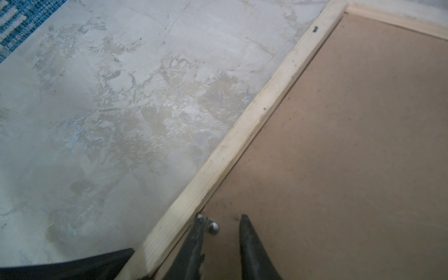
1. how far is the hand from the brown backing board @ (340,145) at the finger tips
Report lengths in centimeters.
Roughly 9.7 cm
